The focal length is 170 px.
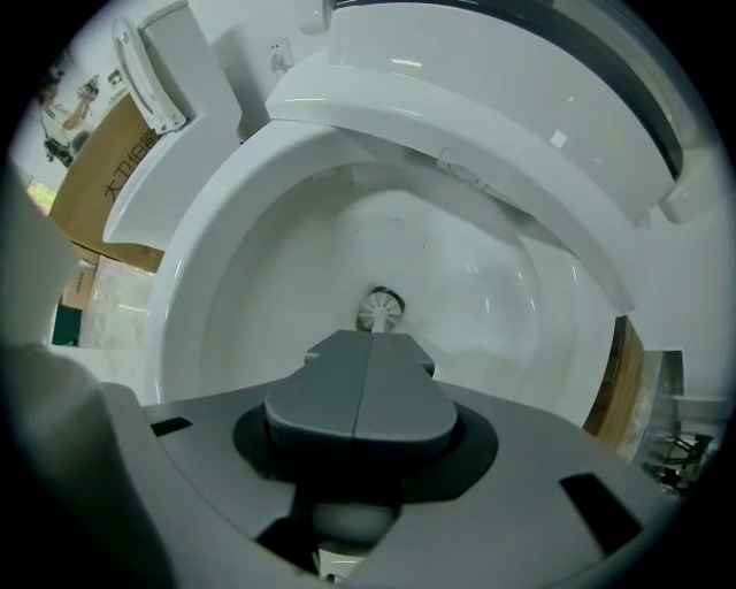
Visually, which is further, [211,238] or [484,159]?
[211,238]

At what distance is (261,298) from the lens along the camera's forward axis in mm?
179

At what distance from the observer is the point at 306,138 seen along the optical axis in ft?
0.398

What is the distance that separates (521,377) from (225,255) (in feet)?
0.943

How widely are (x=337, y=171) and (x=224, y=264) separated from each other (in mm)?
142

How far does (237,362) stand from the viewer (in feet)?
0.527

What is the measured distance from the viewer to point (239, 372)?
16.2 centimetres

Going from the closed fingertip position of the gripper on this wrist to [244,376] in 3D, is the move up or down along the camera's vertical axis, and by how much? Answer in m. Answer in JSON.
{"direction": "down", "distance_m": 0.047}

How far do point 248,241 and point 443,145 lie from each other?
0.180 metres

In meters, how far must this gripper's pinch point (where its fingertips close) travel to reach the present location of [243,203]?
0.163

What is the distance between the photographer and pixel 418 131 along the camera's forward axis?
87 millimetres

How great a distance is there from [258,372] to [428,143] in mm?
274

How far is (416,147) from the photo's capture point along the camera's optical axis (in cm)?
9.4

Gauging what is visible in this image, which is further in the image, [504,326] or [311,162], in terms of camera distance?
[504,326]

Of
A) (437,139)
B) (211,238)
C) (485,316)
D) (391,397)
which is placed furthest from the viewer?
(485,316)

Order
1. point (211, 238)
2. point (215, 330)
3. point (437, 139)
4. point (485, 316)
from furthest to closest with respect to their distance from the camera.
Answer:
point (485, 316) > point (215, 330) > point (211, 238) > point (437, 139)

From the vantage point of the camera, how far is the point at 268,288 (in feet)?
0.599

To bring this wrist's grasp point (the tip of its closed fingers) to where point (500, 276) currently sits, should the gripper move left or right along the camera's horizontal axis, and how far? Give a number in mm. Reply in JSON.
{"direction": "right", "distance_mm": 156}

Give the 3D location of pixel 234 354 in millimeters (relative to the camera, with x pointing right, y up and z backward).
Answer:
(-147, -70, -157)

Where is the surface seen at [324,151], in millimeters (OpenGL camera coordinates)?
(-39, 128, -131)

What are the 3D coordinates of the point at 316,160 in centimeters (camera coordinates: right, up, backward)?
(-4.8, 12.2, -13.7)

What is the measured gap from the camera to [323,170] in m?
0.149

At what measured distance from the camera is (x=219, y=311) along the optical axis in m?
0.138

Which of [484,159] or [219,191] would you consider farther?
[219,191]

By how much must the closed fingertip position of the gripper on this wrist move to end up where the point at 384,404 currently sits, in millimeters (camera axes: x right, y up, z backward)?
(13, 11, 49)

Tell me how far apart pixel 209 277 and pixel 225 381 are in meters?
0.116
